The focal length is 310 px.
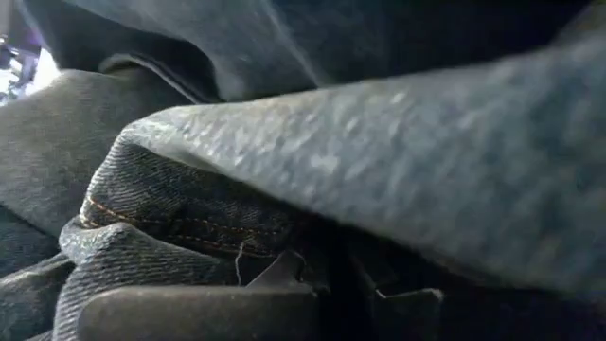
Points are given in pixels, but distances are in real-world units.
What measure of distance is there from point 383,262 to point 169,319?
0.046 meters

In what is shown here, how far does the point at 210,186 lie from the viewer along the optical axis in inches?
3.66

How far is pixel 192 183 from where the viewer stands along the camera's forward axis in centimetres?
9.2

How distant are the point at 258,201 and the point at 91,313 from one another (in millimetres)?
61

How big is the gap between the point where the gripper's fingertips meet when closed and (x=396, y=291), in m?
0.054

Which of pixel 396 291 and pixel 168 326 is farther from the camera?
pixel 396 291

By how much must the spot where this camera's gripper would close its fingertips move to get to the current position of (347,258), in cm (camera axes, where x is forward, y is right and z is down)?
(-3.0, 0.1, 0.3)

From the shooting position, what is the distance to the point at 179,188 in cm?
9.1

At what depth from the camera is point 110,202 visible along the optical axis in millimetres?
85

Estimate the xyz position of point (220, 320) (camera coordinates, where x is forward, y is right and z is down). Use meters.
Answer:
(0.035, -0.010, 0.017)

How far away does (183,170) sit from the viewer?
0.092 m

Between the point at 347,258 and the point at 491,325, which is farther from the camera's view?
the point at 347,258

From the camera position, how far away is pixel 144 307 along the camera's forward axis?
0.034 m

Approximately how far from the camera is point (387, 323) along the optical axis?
0.181 ft

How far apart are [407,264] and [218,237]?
0.053 metres

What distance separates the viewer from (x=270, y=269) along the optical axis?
0.065 metres

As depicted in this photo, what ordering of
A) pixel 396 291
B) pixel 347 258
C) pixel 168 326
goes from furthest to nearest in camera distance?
pixel 347 258, pixel 396 291, pixel 168 326

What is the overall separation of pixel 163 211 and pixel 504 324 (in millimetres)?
84

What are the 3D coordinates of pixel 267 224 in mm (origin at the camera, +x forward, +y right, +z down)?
(92, -11, 15)

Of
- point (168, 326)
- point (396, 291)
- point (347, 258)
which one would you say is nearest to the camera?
point (168, 326)

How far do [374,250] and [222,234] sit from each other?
0.146 ft

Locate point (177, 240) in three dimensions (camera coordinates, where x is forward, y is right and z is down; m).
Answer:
(0.089, -0.037, 0.019)

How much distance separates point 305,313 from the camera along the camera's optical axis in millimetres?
35

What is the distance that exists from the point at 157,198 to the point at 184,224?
0.011 metres
